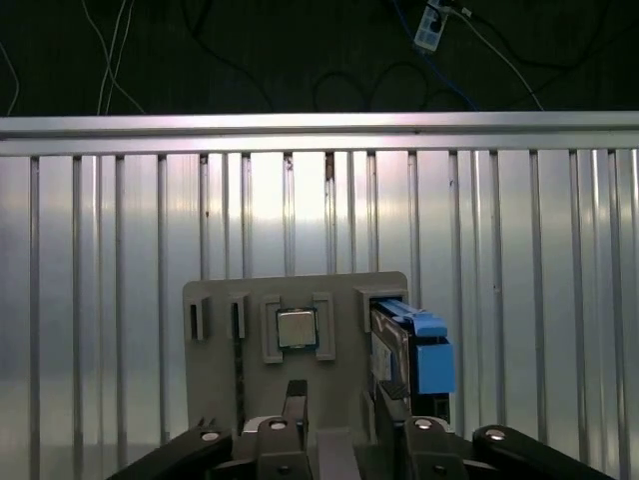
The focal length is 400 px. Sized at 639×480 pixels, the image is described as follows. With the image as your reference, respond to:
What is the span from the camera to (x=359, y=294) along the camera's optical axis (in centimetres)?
34.7

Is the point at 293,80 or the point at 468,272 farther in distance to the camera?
the point at 293,80

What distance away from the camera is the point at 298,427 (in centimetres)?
11.5

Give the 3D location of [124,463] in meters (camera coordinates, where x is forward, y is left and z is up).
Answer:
(0.365, 0.181, -0.203)

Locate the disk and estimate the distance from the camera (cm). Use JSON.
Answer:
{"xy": [418, 352], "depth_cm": 21.3}

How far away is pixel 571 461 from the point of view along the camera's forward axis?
0.335 ft

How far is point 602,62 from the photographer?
1.25m

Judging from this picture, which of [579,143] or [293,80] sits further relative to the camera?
[293,80]

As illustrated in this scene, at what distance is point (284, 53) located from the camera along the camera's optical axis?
3.981 feet

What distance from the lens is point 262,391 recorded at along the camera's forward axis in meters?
0.36

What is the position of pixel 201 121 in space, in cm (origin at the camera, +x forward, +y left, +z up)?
(37.6, 11.1, 11.8)

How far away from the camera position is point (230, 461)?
0.10 metres

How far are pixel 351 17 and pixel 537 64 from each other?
605mm

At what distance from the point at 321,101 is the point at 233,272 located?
966 mm

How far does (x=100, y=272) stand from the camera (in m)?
0.37

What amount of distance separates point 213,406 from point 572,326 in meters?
0.35

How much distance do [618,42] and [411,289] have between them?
1.41 metres

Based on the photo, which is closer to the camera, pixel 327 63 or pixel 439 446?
pixel 439 446
